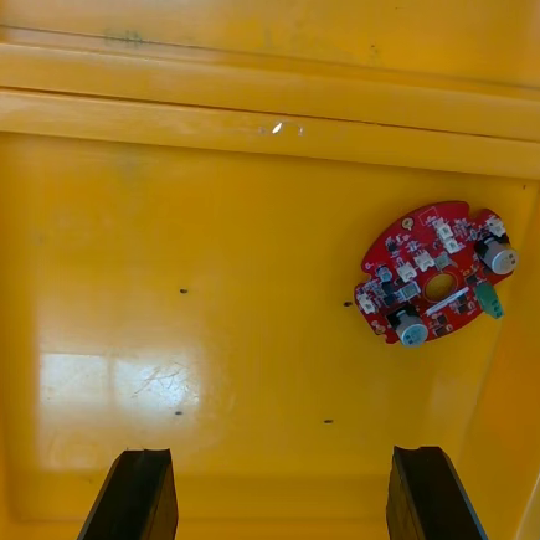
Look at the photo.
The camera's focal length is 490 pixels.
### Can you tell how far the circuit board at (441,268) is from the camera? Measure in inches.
10.7

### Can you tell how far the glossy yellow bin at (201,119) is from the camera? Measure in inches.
7.1

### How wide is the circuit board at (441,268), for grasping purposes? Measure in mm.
87

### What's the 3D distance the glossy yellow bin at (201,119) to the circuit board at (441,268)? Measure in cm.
16.0

